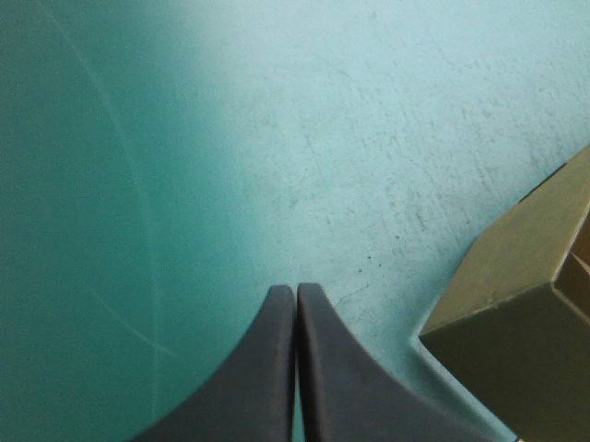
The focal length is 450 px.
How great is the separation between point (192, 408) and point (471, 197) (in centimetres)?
37.0

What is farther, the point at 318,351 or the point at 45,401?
the point at 45,401

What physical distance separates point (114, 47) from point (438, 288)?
363 millimetres

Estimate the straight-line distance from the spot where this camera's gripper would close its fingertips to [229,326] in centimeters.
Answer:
24.1

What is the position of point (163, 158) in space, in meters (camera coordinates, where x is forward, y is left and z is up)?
(0.394, 0.110, 0.034)

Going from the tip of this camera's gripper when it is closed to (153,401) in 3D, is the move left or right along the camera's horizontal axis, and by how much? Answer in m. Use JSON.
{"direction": "left", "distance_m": 0.099}

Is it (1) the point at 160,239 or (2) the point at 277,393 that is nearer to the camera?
(2) the point at 277,393

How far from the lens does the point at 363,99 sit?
0.42m

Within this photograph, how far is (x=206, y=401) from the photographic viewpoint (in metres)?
0.07

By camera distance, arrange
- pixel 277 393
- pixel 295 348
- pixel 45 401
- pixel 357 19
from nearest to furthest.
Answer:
pixel 277 393, pixel 295 348, pixel 45 401, pixel 357 19

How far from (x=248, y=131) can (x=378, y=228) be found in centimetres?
14.3

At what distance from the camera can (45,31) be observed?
0.44 metres

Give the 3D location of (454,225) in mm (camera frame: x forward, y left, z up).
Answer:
(384, -137, -22)

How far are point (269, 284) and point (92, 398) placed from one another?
14.7 centimetres

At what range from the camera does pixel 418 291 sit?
0.36m

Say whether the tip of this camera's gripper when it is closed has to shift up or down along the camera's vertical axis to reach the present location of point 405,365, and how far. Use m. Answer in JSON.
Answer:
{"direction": "down", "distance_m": 0.093}

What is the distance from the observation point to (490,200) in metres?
0.39

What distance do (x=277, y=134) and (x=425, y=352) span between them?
0.22m

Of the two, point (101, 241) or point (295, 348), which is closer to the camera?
point (295, 348)

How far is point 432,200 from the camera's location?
1.284ft

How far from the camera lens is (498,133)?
1.372ft

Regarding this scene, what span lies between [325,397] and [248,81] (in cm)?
38.8

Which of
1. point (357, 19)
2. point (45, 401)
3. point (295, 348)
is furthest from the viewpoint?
point (357, 19)

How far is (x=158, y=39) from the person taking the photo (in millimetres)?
441

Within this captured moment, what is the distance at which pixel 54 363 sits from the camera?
0.33m

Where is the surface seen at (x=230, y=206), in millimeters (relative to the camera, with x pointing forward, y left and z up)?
(381, 51, -7)

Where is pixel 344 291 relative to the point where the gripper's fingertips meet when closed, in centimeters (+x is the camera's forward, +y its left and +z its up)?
(23.9, -4.0, -4.2)
